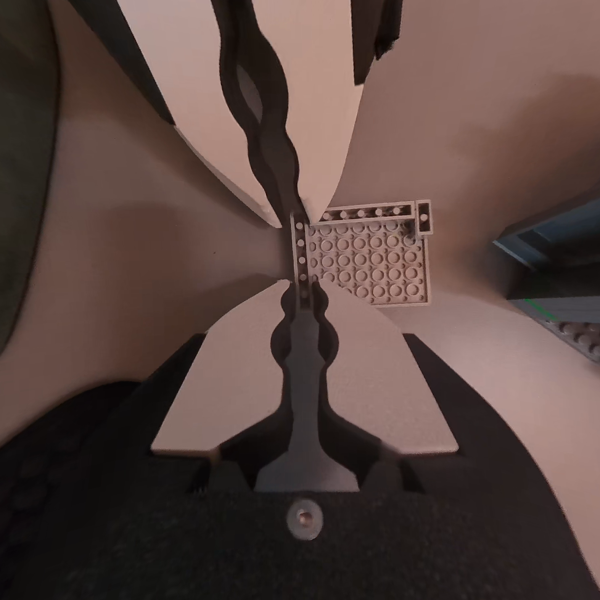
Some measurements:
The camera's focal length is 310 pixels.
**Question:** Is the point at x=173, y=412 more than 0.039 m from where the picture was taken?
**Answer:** Yes.

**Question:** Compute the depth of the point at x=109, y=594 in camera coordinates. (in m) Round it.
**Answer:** About 0.04 m.

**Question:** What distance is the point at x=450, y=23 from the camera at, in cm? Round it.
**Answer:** About 15 cm.

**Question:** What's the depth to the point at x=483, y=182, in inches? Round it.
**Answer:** About 6 in.

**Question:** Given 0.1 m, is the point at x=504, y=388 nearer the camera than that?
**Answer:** No.

